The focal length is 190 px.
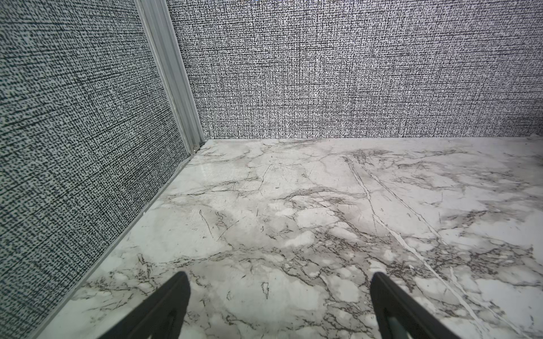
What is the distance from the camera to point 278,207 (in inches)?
11.00

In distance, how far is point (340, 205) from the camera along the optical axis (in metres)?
0.278

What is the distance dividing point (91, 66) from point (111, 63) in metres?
0.037

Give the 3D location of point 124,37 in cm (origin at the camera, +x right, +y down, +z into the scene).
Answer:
(-27.8, -22.9, 34.2)

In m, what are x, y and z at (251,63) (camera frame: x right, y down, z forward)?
(-0.062, -0.236, 0.433)

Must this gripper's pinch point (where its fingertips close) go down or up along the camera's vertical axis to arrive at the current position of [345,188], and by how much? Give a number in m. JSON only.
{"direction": "up", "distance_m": 0.029}

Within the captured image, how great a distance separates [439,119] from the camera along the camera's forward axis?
45.0 cm

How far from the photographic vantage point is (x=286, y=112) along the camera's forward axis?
477mm

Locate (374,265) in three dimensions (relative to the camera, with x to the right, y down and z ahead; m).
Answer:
(0.104, 0.094, 0.206)

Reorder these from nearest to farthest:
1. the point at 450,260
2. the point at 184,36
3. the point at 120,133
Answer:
the point at 450,260 < the point at 120,133 < the point at 184,36

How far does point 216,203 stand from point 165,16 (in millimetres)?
387

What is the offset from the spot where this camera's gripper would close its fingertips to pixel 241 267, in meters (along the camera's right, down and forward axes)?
(-0.041, 0.047, 0.118)

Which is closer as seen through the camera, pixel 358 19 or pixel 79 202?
pixel 79 202

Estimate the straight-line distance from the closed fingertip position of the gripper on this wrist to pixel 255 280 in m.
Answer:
0.122

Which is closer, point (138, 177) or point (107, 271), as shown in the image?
point (107, 271)

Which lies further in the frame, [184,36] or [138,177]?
[184,36]

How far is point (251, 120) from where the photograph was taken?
496 mm

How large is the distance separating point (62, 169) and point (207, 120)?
0.301 m

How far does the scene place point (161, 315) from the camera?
0.243 ft

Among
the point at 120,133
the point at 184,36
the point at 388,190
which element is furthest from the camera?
the point at 184,36

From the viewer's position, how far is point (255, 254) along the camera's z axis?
0.734ft

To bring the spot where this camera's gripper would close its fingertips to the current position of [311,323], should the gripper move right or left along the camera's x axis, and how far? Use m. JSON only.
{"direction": "right", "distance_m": 0.030}

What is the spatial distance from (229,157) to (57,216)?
0.258 metres

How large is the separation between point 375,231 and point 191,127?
18.66 inches

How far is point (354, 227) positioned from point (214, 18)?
465 mm

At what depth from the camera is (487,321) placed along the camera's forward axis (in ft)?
0.532

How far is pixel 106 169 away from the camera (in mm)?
318
